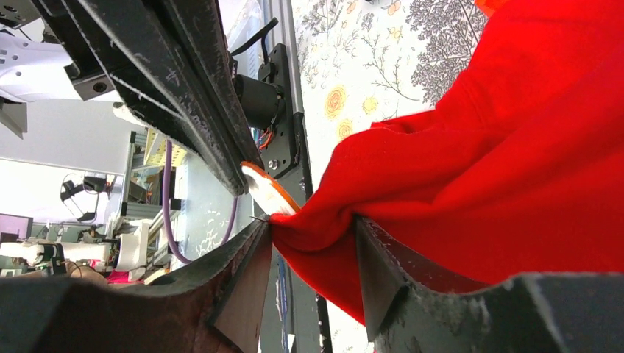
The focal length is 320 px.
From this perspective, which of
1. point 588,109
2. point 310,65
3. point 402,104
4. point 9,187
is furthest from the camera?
point 9,187

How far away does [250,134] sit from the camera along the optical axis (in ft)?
0.440

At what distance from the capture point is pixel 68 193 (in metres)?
2.598

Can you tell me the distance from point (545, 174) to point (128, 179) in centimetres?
231.5

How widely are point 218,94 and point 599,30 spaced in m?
0.180

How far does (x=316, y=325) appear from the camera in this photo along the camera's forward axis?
316 mm

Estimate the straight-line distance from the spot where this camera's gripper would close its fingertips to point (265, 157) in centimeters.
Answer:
30.2

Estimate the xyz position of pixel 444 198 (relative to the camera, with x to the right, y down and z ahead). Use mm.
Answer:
(56, 8, 138)

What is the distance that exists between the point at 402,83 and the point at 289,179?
0.589 feet

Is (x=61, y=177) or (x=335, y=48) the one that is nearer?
(x=335, y=48)

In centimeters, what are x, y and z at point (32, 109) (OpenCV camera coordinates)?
(-162.0, -40.4, 180.6)

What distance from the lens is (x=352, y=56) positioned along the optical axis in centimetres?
33.6

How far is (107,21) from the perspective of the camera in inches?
4.20

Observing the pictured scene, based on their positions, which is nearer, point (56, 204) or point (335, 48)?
point (335, 48)

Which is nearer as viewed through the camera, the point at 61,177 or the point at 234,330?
the point at 234,330

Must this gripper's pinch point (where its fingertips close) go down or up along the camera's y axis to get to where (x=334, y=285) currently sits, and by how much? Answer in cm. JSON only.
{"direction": "down", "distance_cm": 2.8}

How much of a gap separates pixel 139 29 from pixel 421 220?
0.133 m

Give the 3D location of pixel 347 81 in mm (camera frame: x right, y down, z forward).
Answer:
(35, -105, 336)

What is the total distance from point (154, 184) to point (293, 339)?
2831 mm

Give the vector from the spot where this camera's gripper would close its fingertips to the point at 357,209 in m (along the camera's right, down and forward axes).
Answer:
(0.018, -0.006, -0.017)

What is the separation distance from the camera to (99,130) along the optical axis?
2.019 metres

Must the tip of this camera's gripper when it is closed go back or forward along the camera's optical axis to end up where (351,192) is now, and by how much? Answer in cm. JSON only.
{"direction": "back", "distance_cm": 2.1}

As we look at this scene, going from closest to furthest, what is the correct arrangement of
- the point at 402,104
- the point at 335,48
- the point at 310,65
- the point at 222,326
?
the point at 222,326, the point at 402,104, the point at 335,48, the point at 310,65

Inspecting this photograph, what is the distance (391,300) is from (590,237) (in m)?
0.118

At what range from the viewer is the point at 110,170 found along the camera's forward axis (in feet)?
6.618

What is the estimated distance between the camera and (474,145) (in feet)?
0.477

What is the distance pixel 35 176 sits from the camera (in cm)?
249.5
